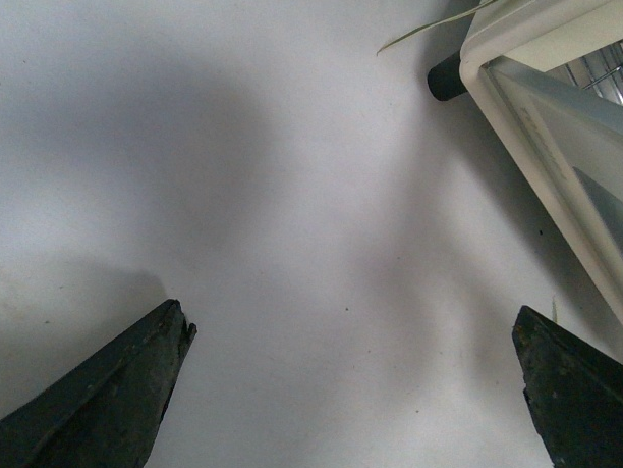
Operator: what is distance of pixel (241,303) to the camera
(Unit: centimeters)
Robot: 11.6cm
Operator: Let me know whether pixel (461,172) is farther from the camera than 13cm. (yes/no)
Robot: yes
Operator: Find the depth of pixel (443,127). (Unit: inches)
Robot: 8.2in
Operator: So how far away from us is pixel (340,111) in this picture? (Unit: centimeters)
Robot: 16.0cm
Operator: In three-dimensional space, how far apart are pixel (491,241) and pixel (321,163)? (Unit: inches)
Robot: 4.7in
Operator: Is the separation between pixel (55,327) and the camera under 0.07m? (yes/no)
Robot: no
